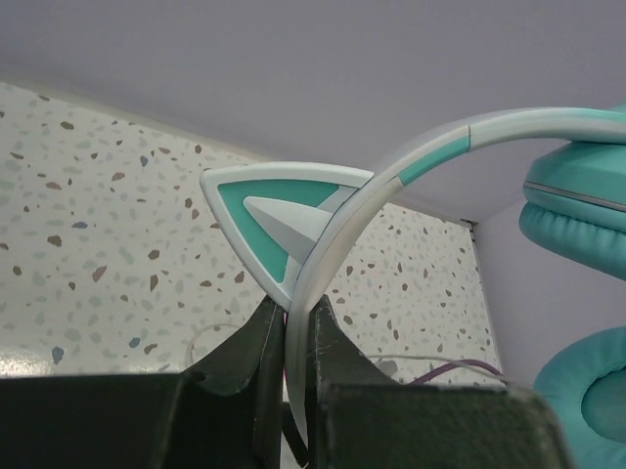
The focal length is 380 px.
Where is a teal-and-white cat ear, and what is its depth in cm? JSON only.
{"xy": [272, 209], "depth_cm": 11.6}
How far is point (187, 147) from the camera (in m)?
0.702
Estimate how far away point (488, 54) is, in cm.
59.3
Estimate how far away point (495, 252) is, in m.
1.005
